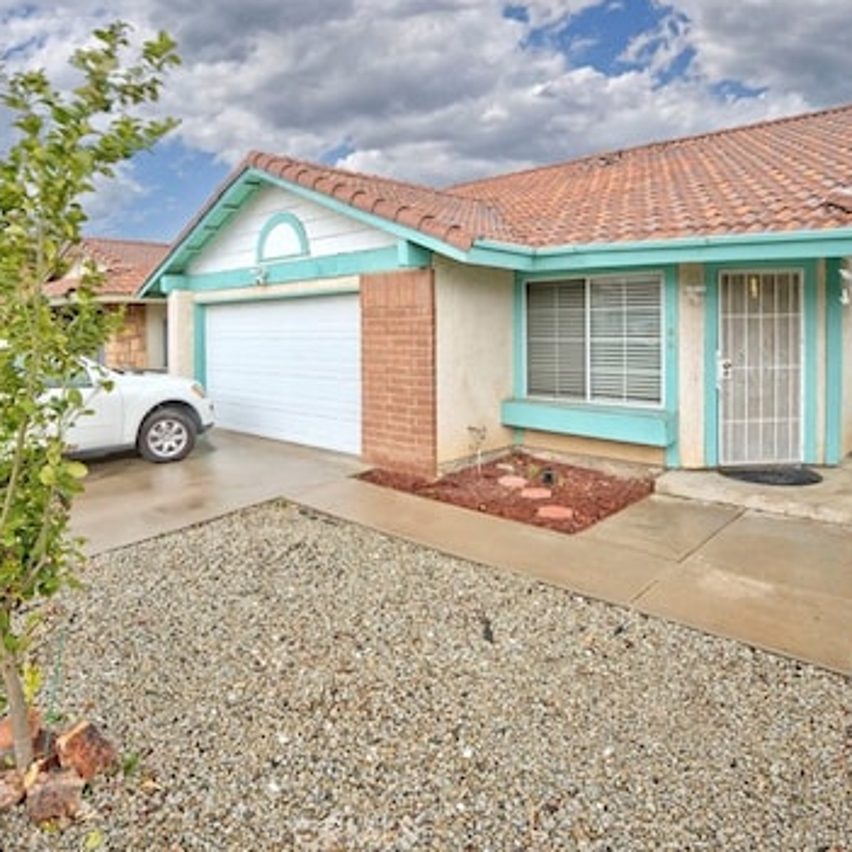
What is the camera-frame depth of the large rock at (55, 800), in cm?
247.3
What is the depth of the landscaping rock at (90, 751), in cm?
268.6
